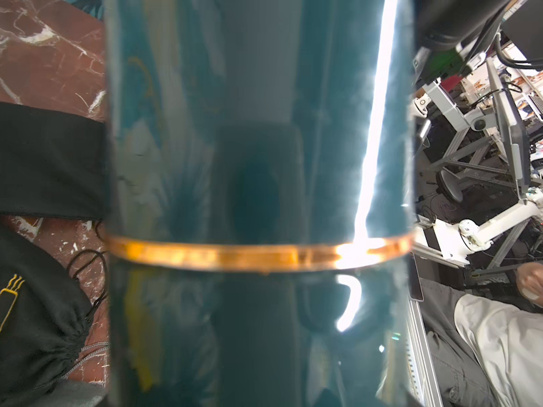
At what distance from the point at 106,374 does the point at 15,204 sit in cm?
25.7

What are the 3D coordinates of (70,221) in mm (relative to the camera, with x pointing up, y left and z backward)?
(-28, 328, -350)

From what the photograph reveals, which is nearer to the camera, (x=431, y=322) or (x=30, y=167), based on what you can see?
(x=30, y=167)

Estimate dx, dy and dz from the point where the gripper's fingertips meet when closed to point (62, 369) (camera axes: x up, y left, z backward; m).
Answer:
(-0.125, 0.228, -0.145)

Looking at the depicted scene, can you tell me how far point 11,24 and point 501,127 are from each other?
102.6cm

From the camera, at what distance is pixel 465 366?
0.781 metres

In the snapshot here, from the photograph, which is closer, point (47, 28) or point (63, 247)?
point (63, 247)

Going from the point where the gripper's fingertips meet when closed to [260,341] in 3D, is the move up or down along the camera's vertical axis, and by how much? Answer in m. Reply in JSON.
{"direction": "up", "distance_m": 0.021}

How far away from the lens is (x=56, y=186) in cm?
33.0

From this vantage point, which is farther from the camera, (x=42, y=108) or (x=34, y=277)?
(x=42, y=108)

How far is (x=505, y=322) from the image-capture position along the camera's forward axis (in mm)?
852

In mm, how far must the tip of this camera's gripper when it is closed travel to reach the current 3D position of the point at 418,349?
796

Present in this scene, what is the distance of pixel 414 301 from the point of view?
0.758 metres

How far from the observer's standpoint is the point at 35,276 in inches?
9.82

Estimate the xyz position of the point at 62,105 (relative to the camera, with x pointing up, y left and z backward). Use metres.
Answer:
(0.175, 0.398, -0.406)

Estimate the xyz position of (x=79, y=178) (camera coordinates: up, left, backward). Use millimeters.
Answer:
(37, 307, -343)

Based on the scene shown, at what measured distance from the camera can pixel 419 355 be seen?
2.208 feet

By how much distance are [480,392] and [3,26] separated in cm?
148.8

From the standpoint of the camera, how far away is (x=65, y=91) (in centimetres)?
41.8

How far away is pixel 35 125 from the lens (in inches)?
13.99

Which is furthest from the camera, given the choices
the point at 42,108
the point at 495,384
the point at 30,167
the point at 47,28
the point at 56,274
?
the point at 495,384

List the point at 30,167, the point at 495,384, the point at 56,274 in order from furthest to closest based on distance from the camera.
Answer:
the point at 495,384
the point at 30,167
the point at 56,274

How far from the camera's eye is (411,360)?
64.8 centimetres

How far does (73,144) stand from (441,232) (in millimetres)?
1182

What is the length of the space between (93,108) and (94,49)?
0.156 m

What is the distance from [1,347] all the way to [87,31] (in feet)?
1.928

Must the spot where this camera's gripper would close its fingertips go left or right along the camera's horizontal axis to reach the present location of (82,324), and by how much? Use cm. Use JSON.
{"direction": "left", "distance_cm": 22.4}
